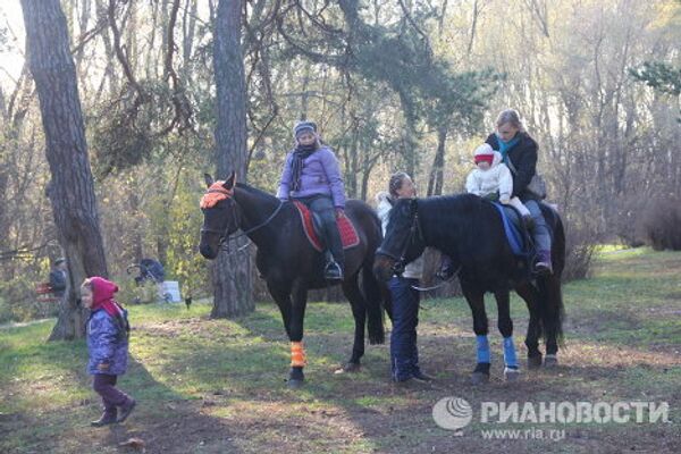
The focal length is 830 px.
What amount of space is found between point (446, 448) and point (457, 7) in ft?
122

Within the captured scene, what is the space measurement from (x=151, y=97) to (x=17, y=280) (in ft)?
38.5

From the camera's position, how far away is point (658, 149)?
3619cm

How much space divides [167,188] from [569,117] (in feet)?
81.0

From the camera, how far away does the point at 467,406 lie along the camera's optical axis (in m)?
6.32

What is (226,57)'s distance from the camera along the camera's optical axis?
556 inches

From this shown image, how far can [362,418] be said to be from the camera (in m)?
6.35

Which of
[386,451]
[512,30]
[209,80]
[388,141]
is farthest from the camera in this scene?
[512,30]

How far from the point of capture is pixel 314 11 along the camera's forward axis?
1625 cm

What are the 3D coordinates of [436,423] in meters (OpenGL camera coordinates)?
(0.68, -1.40, -5.94)

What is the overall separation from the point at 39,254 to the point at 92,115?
1226cm

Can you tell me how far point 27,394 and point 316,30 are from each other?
10578 mm

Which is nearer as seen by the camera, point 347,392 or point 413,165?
point 347,392

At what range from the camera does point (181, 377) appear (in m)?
8.88

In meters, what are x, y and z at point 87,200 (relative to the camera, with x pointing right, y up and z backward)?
(-3.45, 0.36, -11.37)

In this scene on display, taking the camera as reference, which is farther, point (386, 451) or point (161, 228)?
point (161, 228)

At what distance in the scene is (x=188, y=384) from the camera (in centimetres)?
844

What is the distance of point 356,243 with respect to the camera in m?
8.67

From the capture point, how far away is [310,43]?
56.3 ft

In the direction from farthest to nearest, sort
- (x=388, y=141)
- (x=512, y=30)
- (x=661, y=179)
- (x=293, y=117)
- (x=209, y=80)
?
(x=512, y=30), (x=661, y=179), (x=293, y=117), (x=388, y=141), (x=209, y=80)

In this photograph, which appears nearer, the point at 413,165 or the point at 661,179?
the point at 413,165

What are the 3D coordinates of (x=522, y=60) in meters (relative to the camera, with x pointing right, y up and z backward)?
(9.58, 8.75, -43.81)

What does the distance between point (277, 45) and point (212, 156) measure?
307 cm
